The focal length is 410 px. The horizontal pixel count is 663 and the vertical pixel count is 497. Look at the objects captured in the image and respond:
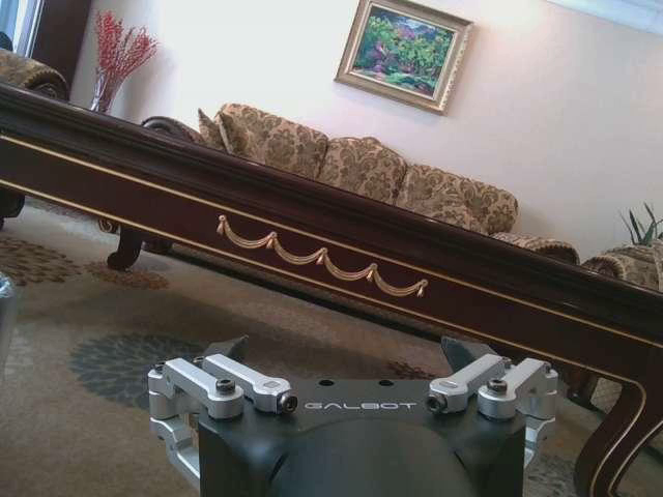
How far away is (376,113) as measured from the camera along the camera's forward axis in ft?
9.21

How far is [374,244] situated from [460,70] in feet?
7.97

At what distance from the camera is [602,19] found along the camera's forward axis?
271.0cm

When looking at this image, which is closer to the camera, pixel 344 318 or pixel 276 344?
pixel 276 344

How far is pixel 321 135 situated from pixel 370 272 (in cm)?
192.0

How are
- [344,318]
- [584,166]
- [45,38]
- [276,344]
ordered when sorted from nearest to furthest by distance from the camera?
[276,344] → [344,318] → [45,38] → [584,166]

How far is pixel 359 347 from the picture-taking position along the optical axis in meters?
1.56

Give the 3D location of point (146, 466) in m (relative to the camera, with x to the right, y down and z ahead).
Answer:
(-0.278, 0.333, 0.620)

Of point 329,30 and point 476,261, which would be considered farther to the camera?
point 329,30

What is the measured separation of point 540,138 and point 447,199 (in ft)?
3.14

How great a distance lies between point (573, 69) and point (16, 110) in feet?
10.34

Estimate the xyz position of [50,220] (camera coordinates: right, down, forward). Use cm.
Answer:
(-136.7, -15.4, 198.8)

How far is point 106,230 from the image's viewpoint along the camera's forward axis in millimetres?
2131

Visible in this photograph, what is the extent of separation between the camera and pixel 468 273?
832 mm

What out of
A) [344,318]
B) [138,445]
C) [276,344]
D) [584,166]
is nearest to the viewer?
[138,445]

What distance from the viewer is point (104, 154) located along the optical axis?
82.9cm

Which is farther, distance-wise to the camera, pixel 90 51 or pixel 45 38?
pixel 90 51

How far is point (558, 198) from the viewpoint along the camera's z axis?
2.79m

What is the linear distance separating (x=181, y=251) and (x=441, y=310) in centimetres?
150.7

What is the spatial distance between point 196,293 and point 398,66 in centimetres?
211.7

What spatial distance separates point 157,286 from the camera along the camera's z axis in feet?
4.97

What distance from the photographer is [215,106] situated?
9.268 feet

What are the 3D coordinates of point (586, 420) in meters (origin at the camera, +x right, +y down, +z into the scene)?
(0.986, 0.645, 1.521)
